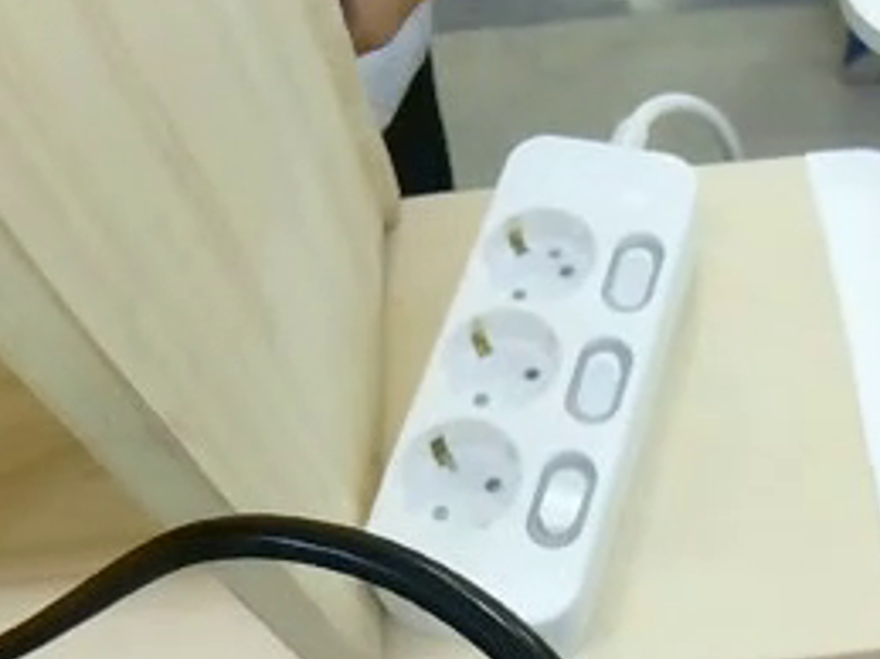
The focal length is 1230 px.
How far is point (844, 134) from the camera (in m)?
1.68
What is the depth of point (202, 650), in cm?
38.1
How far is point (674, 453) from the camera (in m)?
0.41
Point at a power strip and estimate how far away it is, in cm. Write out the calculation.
Position in the image: (538, 385)
Edges: (435, 343), (649, 412)
Size in the image = √((649 − 435)² + (412 − 343)²) = 225 px
True size ≈ 7.6 cm
Depth = focal length × true size ÷ size in the image = 1230 × 7.6 ÷ 225 = 41.5 cm
